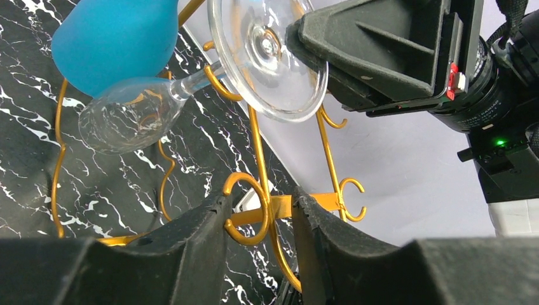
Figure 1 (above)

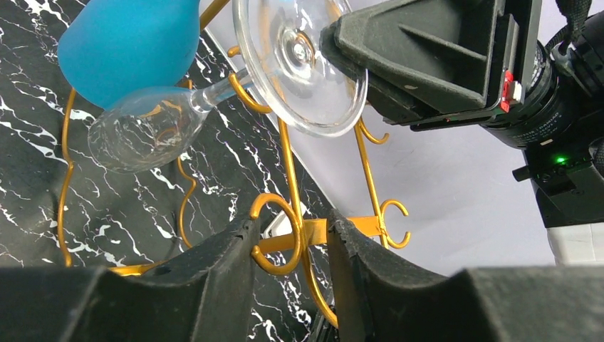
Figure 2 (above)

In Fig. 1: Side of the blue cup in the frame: left.
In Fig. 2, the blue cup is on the left.
